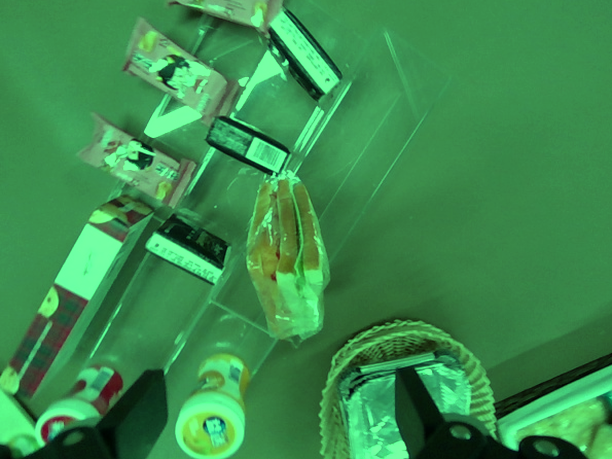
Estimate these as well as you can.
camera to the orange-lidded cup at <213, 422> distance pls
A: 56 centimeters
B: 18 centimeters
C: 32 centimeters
C
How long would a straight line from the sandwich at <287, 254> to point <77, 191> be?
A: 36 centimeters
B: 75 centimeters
A
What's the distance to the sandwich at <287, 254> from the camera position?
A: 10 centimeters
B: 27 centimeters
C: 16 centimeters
B
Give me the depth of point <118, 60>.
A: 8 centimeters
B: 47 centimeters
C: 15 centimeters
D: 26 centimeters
B
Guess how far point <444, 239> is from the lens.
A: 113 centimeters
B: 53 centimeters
B
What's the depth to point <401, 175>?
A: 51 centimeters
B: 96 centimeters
A
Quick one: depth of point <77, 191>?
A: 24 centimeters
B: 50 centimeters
B
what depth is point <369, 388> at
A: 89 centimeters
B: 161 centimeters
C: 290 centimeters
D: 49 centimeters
D
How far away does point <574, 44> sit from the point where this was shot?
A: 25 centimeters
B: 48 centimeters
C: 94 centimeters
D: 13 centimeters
B
